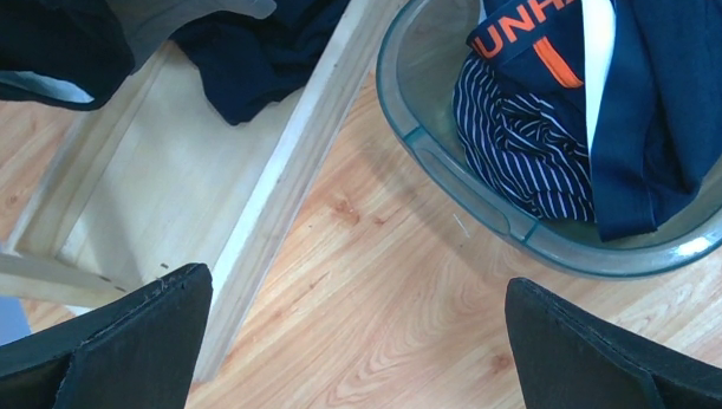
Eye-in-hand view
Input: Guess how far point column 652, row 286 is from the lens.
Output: 34.1 cm.
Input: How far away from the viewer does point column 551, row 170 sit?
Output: 33.7 cm.
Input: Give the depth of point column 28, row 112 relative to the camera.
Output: 58.9 cm.
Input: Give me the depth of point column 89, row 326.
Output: 9.4 cm.
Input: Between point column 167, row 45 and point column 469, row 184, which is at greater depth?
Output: Point column 167, row 45.
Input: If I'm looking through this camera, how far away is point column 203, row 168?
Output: 48.0 cm.
